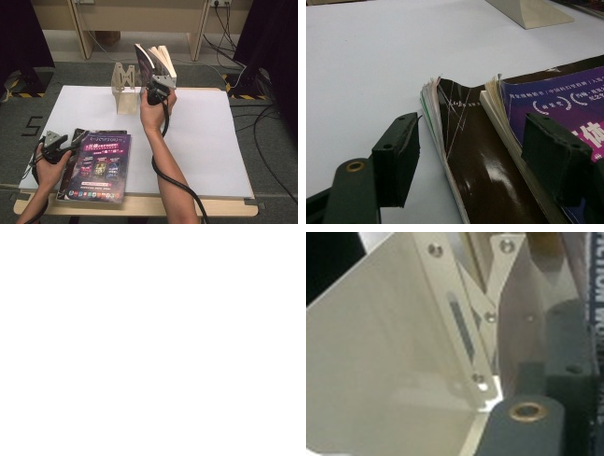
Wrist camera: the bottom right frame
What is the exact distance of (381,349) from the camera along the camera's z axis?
279 millimetres

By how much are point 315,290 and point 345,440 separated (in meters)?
1.361

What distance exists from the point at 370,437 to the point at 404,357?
2.07 inches

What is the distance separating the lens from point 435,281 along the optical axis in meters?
0.316

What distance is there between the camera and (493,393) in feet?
1.243

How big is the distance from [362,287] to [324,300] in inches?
1.14

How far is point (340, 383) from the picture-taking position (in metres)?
0.251

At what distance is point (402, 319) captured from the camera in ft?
0.970

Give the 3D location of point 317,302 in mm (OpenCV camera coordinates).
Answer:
(-62, -20, 233)

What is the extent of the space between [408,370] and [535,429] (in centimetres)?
24.0

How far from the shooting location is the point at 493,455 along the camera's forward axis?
0.205ft

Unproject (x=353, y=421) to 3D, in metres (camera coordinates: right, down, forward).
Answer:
(-0.050, 0.039, 0.259)

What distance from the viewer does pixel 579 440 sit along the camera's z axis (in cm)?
7.9

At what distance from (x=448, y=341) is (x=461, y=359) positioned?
0.80 inches

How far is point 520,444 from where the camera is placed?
0.064m

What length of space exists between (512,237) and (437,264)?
0.056m

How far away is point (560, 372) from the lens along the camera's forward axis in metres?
0.077

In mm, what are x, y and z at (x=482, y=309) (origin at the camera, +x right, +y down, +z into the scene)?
(20, -24, 324)
